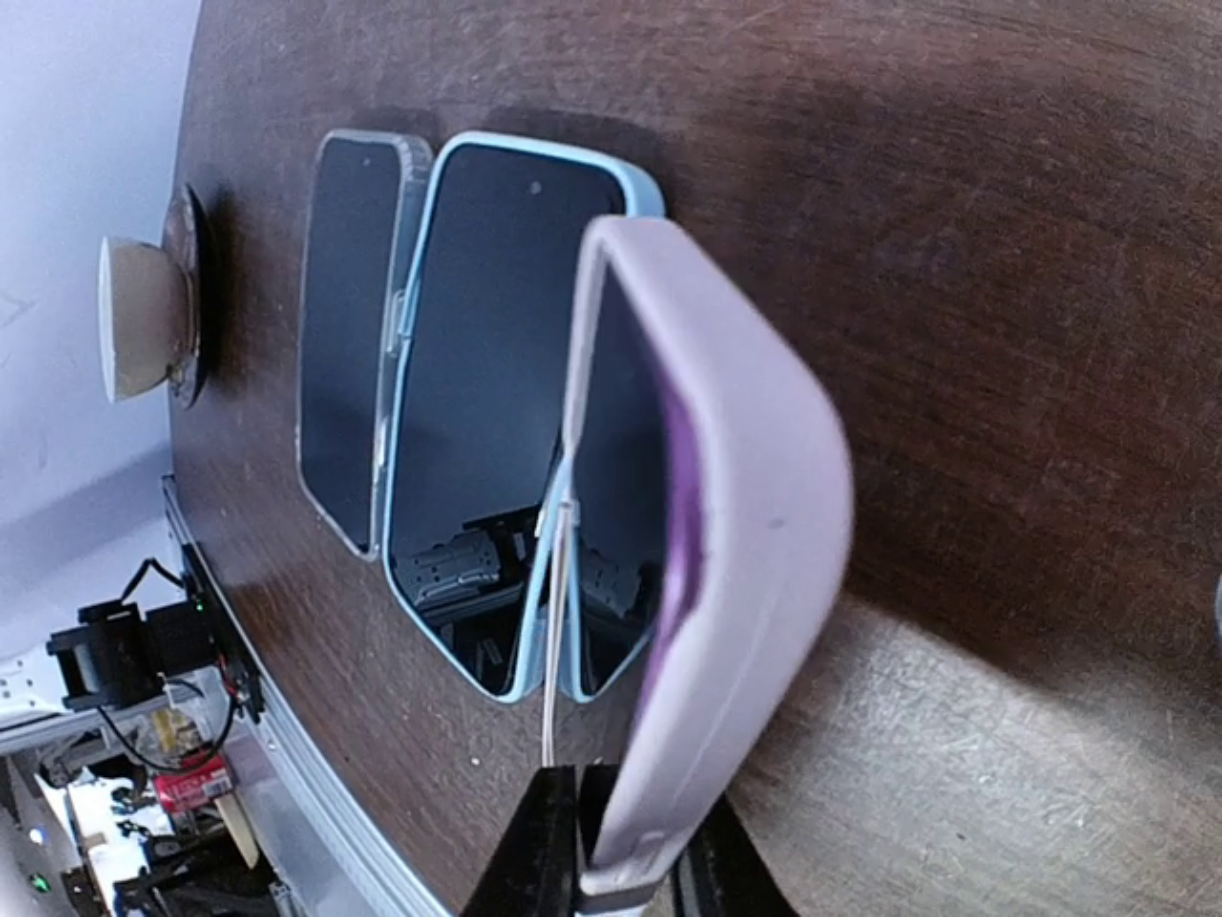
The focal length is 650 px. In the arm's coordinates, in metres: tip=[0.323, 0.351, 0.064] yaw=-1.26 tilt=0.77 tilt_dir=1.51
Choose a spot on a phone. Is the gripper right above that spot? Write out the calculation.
Phone: pixel (371, 176)
Where the gripper would land: (787, 681)
Offset right in the image ≈ -0.133 m
Offset up in the image ≈ 0.128 m
Image right, in the arm's axes = (cos(yaw), sin(yaw)) = (cos(-1.26), sin(-1.26)) = (0.306, -0.952)
Image up, in the arm's axes = (-sin(yaw), cos(yaw)) = (0.952, 0.306)
Move = offset right × image right + offset up × image up = -0.133 × (0.306, -0.952) + 0.128 × (0.952, 0.306) = (0.081, 0.166) m
Target = tip + move = (0.323, 0.351) + (0.081, 0.166) = (0.404, 0.517) m
Distance to move = √(0.081² + 0.166²) = 0.185 m
Lined up (within 0.02 m)? 0.185 ≥ 0.02, so no
